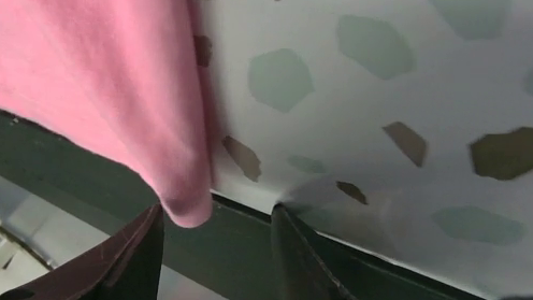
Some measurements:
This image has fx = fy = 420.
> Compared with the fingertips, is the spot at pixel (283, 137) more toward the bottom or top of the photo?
Top.
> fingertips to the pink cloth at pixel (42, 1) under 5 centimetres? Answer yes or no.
No.
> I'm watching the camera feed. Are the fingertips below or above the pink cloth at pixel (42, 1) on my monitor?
Below.
